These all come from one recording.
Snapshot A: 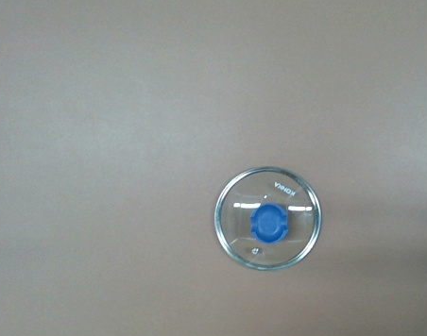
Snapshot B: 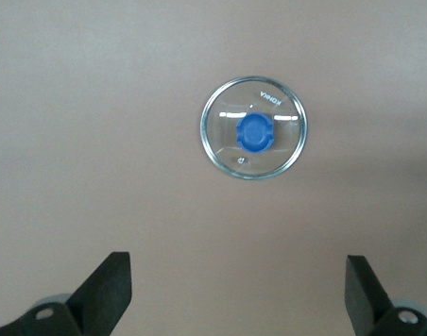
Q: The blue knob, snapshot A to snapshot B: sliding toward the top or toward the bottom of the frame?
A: toward the top
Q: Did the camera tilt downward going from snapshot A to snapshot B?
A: yes
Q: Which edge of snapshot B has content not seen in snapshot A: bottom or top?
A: bottom
